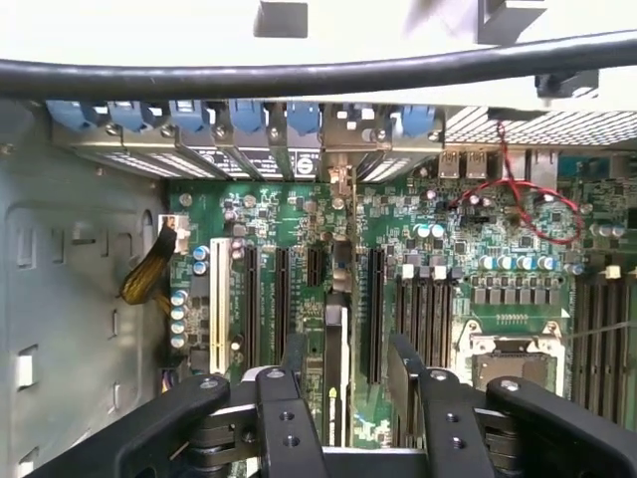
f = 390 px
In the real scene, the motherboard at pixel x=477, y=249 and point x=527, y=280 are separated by 0.041 m, point to point.
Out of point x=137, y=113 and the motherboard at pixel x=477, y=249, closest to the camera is point x=137, y=113.
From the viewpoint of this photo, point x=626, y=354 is 0.270 m away.
